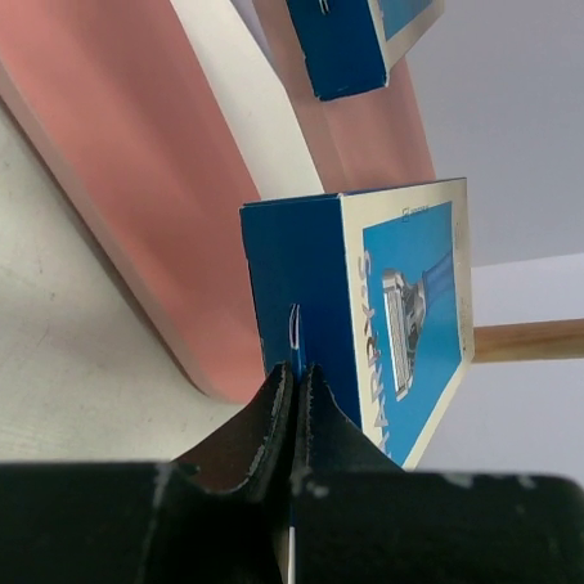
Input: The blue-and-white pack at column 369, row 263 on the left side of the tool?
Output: No
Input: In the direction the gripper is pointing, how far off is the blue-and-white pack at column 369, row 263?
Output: About 1.4 in
